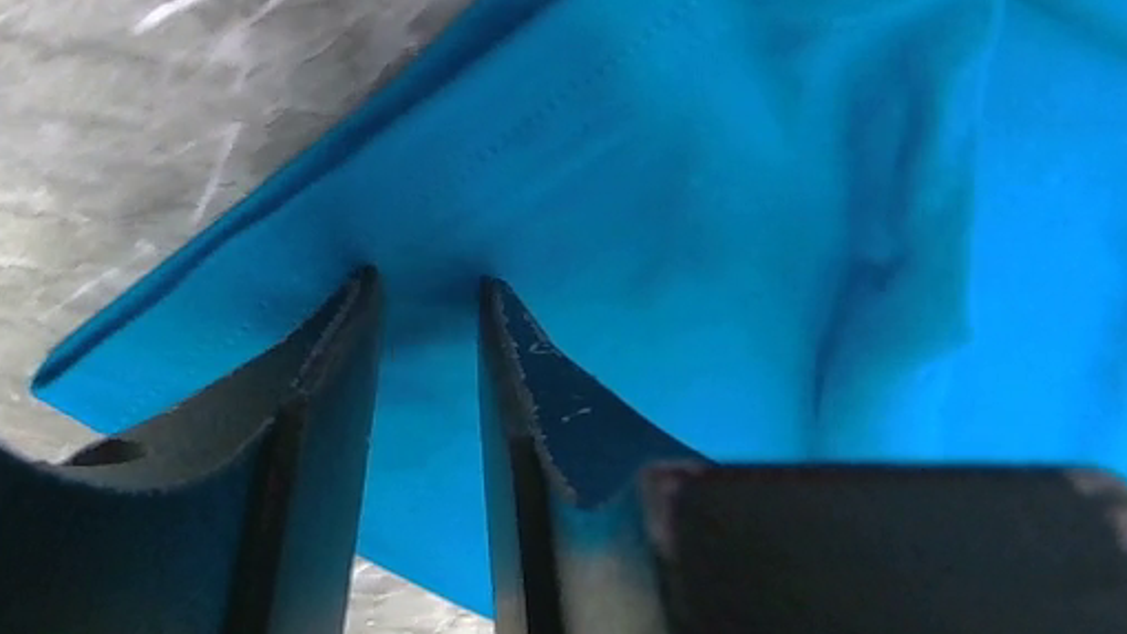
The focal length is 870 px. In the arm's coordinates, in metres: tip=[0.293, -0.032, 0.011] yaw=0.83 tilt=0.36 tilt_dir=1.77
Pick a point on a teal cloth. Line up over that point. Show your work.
Teal cloth: pixel (803, 129)
Where the gripper would land: (418, 270)
Offset right in the picture ~ 0.064 m
Offset up in the picture ~ 0.026 m
Picture right, in the arm's axes = (cos(yaw), sin(yaw)) = (cos(0.83), sin(0.83)) = (0.675, 0.738)
Picture up, in the arm's axes = (-sin(yaw), cos(yaw)) = (-0.738, 0.675)
Move = offset right * picture right + offset up * picture up = 0.064 * (0.675, 0.738) + 0.026 * (-0.738, 0.675) = (0.024, 0.065) m
Goal = tip + move = (0.293, -0.032) + (0.024, 0.065) = (0.317, 0.033) m
Distance to move = sqrt(0.024**2 + 0.065**2) = 0.069 m
Lined up before the move (within 0.02 m)? 0.069 >= 0.02, so no
